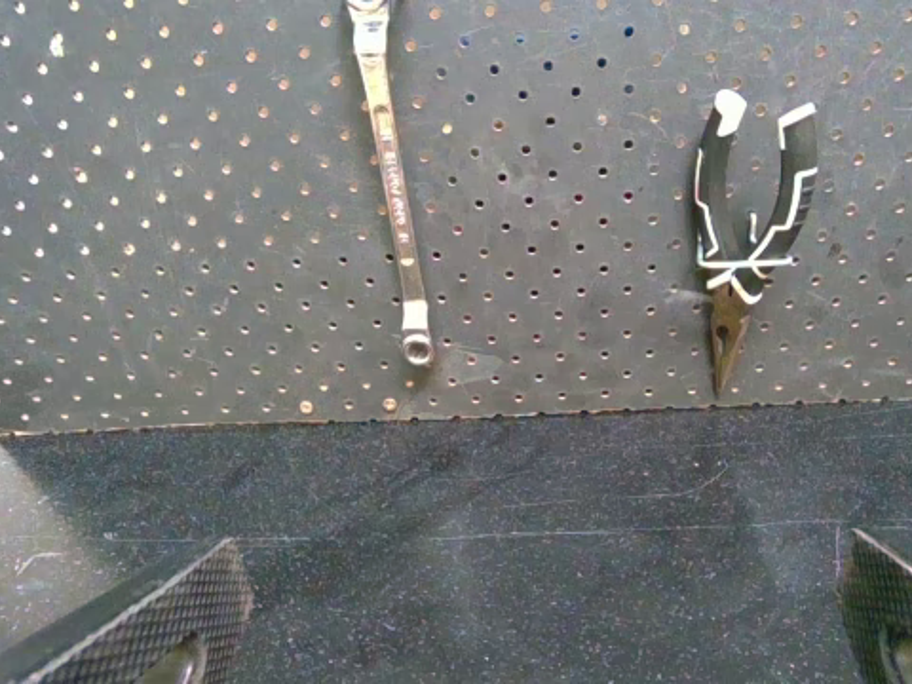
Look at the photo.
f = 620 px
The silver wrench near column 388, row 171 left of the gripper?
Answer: yes
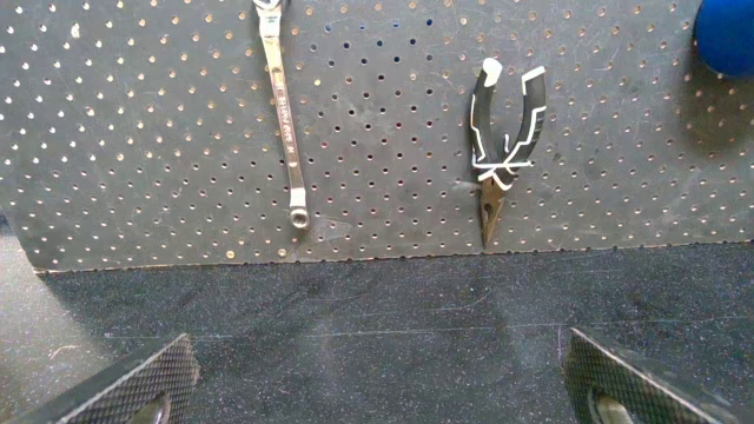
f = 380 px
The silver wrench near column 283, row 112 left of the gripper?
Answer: yes
